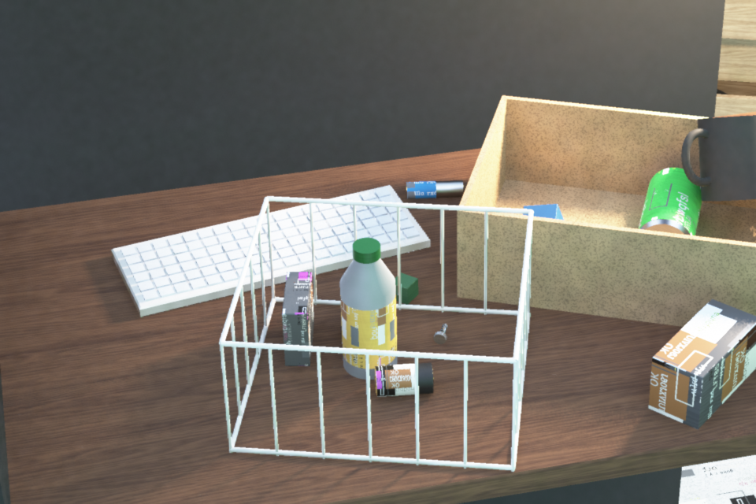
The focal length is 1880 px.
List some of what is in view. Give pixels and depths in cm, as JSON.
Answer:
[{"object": "bolt", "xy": [441, 335], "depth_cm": 208.5}, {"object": "bottle", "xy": [368, 309], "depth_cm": 198.9}]

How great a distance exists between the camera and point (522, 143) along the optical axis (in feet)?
7.631

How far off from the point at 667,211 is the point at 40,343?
73.4 cm

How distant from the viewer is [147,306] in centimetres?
214.2

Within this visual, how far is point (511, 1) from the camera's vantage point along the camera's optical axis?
8.247 feet

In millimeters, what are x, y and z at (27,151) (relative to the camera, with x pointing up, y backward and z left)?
(133, -2488, 465)

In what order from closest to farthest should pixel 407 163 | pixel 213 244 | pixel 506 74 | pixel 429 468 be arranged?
pixel 429 468, pixel 213 244, pixel 407 163, pixel 506 74

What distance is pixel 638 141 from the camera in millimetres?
2283

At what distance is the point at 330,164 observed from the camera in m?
2.599

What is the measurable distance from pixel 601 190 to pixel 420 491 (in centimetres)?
58.8

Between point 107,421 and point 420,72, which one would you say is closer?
point 107,421

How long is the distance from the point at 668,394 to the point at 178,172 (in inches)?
33.99

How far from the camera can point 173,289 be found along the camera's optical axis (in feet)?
7.107

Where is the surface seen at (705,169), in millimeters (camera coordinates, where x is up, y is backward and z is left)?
(96, -2200, -384)

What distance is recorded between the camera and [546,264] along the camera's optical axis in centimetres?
210.8

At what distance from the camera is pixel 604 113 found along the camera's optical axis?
7.456 ft

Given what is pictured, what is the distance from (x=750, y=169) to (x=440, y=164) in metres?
0.419

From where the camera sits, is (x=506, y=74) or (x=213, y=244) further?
(x=506, y=74)
